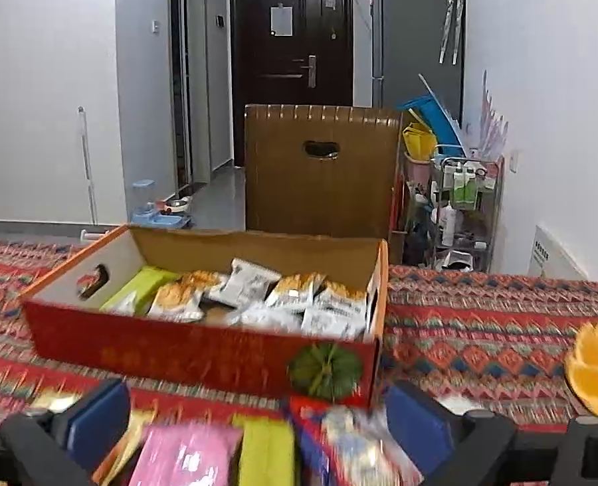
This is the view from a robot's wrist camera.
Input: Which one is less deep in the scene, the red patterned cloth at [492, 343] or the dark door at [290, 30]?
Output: red patterned cloth
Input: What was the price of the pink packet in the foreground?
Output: The price of the pink packet cannot be determined from the photo.
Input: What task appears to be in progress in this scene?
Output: Packing snack packets into a box
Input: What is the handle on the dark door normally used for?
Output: Opening and closing the door
